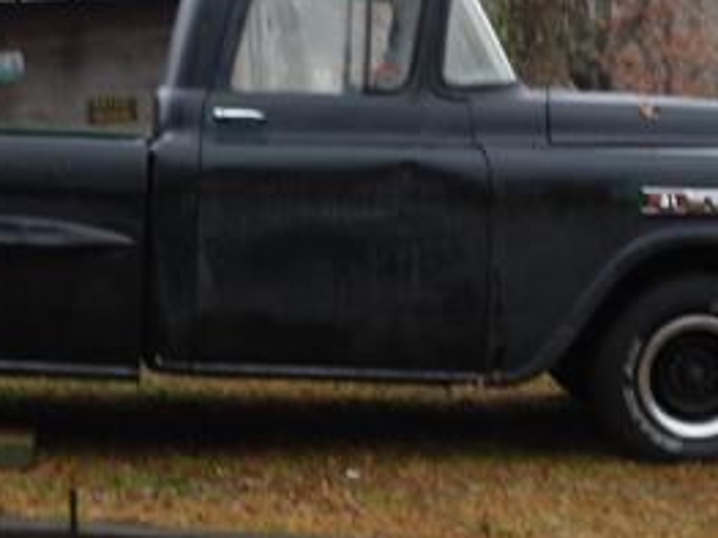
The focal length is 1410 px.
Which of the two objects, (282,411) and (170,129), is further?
(282,411)

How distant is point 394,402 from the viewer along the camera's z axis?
22.7 feet

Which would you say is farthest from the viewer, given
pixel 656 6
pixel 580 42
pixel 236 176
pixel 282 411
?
pixel 656 6

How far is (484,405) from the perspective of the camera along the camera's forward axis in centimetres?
688

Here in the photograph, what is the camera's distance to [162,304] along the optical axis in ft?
18.4

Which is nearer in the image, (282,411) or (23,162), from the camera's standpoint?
(23,162)

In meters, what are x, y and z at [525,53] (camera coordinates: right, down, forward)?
(1.07, -1.39, 9.12)

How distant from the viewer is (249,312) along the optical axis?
5606mm

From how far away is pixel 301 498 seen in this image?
17.7ft

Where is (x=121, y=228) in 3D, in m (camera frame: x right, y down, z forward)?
(-0.95, -0.16, 5.58)

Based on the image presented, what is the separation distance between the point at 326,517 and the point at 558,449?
1.39 meters

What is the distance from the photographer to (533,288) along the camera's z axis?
18.6 ft

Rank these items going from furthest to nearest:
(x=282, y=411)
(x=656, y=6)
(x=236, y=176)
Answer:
(x=656, y=6), (x=282, y=411), (x=236, y=176)

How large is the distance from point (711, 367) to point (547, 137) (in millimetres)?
1165

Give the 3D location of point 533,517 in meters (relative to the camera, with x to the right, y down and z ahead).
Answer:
(0.61, 0.88, 5.11)

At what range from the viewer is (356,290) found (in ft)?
18.4

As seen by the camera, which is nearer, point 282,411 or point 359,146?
point 359,146

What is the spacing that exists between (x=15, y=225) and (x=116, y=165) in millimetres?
479

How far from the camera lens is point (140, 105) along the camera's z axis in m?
13.7

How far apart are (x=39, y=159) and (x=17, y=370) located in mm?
871

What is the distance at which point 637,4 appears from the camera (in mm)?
18758

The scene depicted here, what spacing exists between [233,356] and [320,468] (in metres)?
0.61

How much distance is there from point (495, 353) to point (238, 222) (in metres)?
1.14
